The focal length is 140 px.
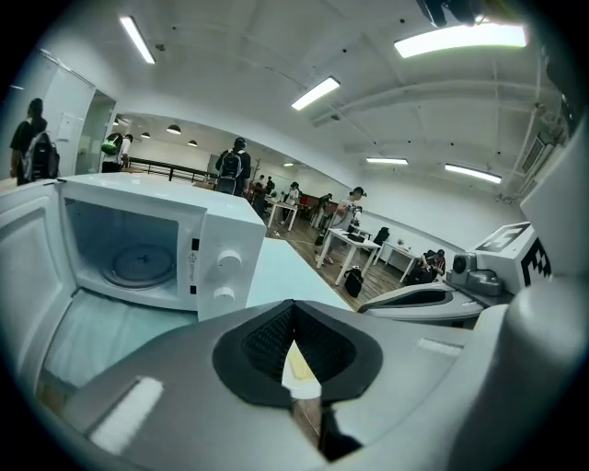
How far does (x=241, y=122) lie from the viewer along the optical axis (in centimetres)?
277.0

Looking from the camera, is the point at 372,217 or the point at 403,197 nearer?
the point at 403,197

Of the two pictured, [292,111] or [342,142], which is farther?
[342,142]

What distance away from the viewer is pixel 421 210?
3.448 metres

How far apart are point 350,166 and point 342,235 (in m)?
3.947

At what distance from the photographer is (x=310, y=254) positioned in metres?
2.976

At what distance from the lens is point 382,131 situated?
269.2 centimetres

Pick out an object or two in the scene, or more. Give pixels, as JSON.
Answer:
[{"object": "microwave", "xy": [157, 254]}]

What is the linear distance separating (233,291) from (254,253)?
8.3 cm

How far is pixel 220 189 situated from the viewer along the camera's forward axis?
6.638 ft

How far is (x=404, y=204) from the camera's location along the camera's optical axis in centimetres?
387.5

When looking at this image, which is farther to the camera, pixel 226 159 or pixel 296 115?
pixel 296 115

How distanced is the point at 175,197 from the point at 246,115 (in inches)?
155.70

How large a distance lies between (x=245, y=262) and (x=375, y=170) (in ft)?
20.109

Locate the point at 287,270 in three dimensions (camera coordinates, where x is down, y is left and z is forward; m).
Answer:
(0.165, 0.027, 0.593)

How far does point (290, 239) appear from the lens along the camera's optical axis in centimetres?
346.5

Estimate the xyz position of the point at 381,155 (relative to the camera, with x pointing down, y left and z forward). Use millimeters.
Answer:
(-2583, -2917, 3821)

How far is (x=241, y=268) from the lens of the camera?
0.216 metres
